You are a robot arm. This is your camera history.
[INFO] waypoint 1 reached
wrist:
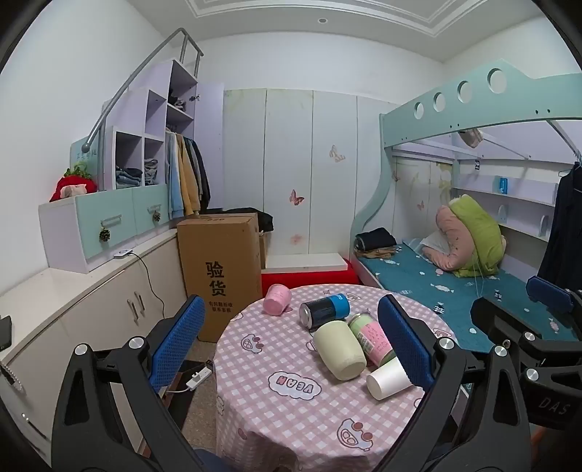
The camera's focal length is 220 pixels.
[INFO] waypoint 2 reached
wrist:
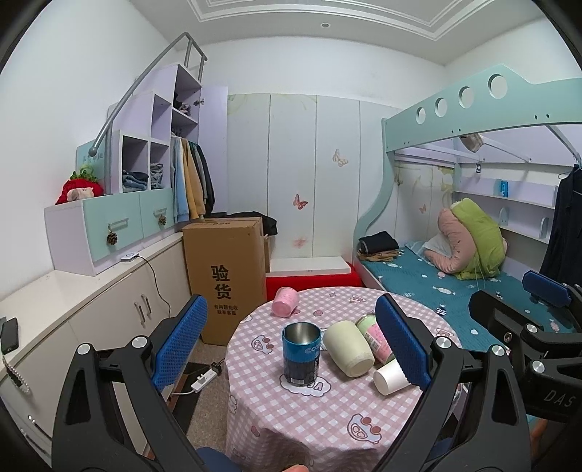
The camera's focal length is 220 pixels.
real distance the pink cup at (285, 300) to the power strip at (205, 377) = 92.4 centimeters.
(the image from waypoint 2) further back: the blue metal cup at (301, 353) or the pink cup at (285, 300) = The pink cup.
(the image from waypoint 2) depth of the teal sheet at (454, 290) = 112.7 centimeters.
